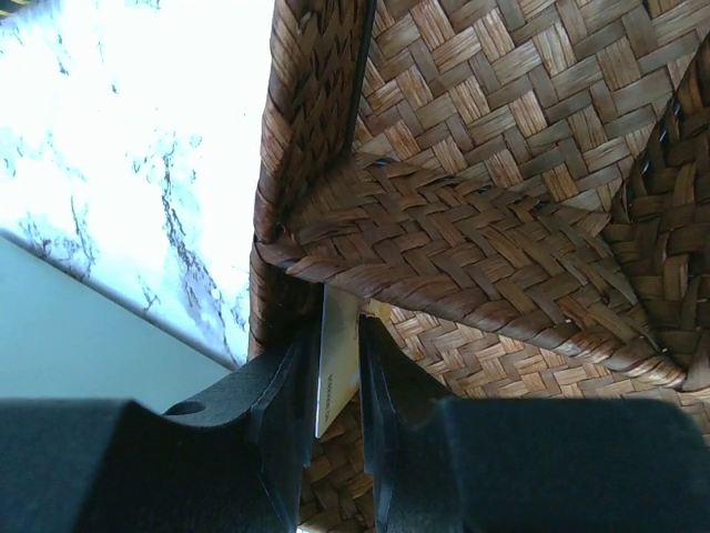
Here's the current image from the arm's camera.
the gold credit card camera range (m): 0.154
